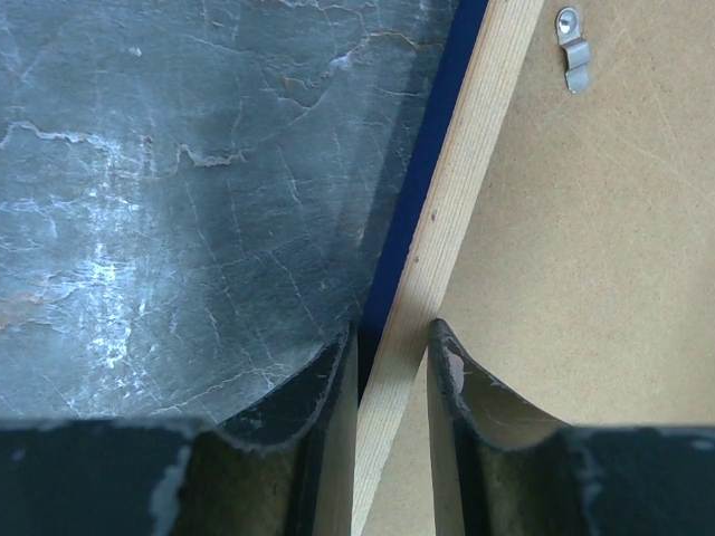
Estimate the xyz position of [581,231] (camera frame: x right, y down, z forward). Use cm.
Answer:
(7.5, -1.2, 15.5)

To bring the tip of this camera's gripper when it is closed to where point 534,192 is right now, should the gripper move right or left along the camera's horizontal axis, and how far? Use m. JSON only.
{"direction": "right", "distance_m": 0.044}

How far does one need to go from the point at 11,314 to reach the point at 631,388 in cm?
20.9

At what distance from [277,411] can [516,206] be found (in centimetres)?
9.9

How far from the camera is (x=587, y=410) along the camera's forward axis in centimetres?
18.3

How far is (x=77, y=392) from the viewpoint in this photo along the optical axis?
0.136 meters

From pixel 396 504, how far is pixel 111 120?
0.498ft

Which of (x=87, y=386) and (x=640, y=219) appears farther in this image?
(x=640, y=219)

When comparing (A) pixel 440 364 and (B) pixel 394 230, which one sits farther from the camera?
(B) pixel 394 230

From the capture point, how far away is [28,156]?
0.116 meters

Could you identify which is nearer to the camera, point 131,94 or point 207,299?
point 131,94

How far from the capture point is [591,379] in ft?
0.586

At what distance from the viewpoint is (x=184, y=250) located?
0.132 metres

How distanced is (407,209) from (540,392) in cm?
9.1

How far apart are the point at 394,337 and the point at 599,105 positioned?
0.094 m

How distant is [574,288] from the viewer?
0.162m

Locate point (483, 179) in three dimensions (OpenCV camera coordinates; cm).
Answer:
(3.7, -2.6, 13.9)

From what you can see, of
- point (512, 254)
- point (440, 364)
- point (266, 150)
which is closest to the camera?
point (440, 364)

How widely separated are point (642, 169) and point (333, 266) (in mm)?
108

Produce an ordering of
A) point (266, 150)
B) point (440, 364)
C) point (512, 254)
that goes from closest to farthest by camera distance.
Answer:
point (440, 364), point (266, 150), point (512, 254)

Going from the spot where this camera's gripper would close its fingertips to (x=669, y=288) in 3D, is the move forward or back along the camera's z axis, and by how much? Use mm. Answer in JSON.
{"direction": "forward", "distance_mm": 26}

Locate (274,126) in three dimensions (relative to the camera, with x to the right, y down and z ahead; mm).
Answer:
(-21, -37, 127)

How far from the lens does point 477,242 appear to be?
0.146 metres

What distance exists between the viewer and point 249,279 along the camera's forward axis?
139 millimetres

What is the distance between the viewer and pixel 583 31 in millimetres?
132

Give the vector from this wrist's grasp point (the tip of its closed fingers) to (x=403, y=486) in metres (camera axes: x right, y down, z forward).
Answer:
(0.006, 0.060, 0.024)

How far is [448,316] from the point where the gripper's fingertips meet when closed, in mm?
19
